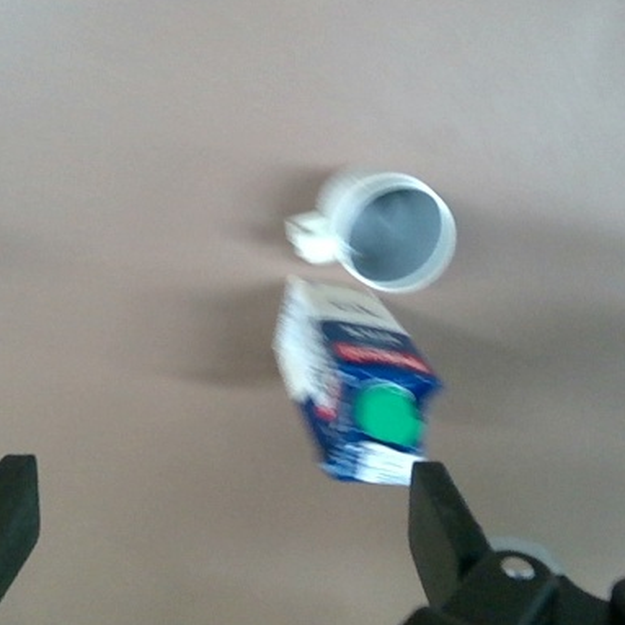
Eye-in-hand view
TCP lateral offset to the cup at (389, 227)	4.6 inches to the right
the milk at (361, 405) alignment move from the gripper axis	2.7 inches to the right and 1.8 inches down
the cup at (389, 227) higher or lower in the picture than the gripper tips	higher
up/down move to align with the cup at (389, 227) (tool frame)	2.1 inches up
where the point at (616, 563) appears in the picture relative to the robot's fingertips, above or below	below
